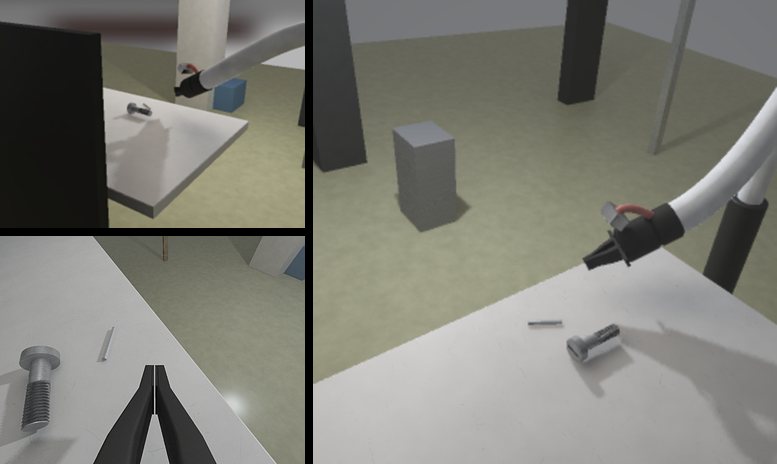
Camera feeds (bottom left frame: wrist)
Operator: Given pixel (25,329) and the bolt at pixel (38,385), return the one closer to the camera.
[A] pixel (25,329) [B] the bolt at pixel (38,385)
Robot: [B] the bolt at pixel (38,385)
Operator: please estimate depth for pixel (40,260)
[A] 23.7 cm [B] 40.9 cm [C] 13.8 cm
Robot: [B] 40.9 cm
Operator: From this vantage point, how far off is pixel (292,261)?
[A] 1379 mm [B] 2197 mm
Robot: [A] 1379 mm
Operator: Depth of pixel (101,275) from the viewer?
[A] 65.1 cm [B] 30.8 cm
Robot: [B] 30.8 cm
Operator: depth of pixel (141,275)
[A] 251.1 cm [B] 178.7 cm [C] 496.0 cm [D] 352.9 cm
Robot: [B] 178.7 cm
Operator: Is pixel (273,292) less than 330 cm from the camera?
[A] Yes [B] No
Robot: [A] Yes
